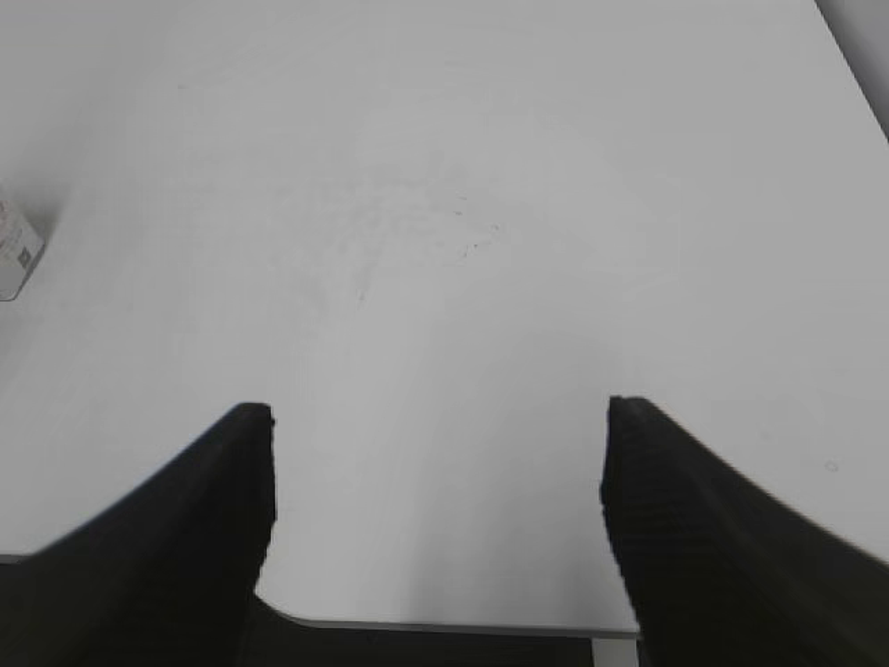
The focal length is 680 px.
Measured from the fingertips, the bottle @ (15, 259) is 0.414 metres away.
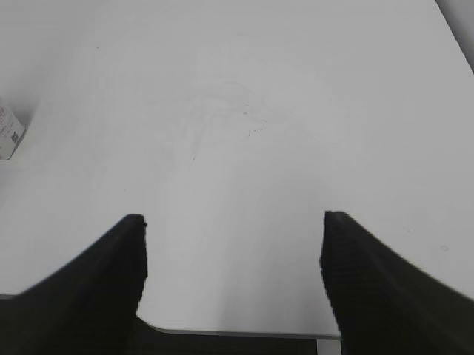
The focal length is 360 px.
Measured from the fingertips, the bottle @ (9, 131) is 0.414 metres away.
